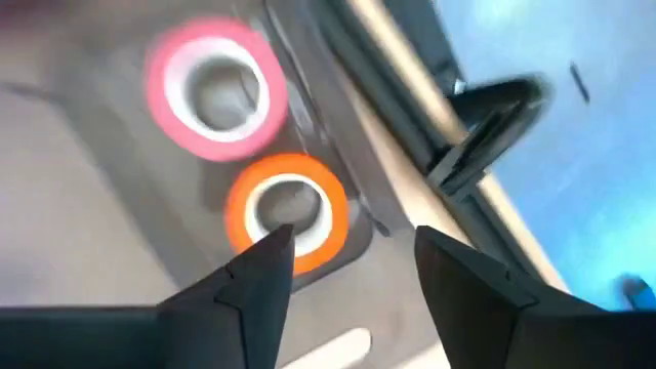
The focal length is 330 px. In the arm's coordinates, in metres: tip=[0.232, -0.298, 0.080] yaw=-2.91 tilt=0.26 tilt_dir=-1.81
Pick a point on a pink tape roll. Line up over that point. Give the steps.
Pink tape roll: pixel (210, 39)
Going straight down, the gripper lands at: (332, 203)
Gap right in the image: about -0.059 m
Gap up in the image: about 0.079 m
Image right, in the arm's axes = (cos(yaw), sin(yaw)) = (cos(-2.91), sin(-2.91)) = (-0.973, -0.230)
Image up, in the arm's axes = (-sin(yaw), cos(yaw)) = (0.230, -0.973)
Move = gap right * image right + gap up * image up = -0.059 * (-0.973, -0.230) + 0.079 * (0.230, -0.973) = (0.076, -0.063) m
Goal = tip + move = (0.232, -0.298) + (0.076, -0.063) = (0.308, -0.361) m
Distance to move = sqrt(0.076^2 + (-0.063)^2) = 0.099 m
Lined up to begin with (within 0.02 m)? 0.099 >= 0.02, so no
